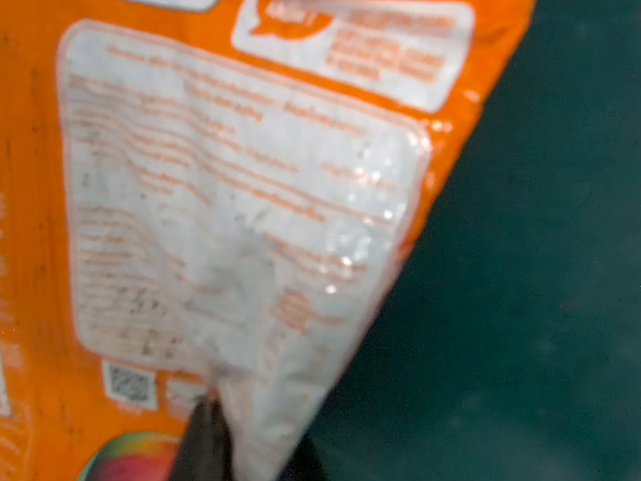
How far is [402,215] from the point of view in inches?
2.72

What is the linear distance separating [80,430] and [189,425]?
0.097 ft

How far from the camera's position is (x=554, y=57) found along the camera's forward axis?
0.069 meters

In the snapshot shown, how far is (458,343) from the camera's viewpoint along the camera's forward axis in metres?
0.091

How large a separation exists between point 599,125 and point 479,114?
0.050 ft

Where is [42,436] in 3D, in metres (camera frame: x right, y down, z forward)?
(-0.062, 0.040, 0.104)

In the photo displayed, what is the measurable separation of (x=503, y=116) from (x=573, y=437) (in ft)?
0.168

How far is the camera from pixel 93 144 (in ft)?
0.254

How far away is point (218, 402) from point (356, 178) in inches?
1.86

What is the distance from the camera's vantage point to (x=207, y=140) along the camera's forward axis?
70 millimetres

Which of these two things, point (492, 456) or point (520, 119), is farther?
point (492, 456)

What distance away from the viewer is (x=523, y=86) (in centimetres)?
7.2

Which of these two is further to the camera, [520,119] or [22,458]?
[22,458]

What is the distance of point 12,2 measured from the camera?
72 mm

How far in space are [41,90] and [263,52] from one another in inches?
1.70

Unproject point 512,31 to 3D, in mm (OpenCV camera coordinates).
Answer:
(25, -26, 64)

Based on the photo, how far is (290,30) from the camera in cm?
6.4

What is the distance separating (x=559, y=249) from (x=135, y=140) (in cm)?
6.9

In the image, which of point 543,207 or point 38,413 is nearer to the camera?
point 543,207

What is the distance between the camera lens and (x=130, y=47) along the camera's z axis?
0.069 m

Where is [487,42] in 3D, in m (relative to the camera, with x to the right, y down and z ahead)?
(0.022, -0.025, 0.064)
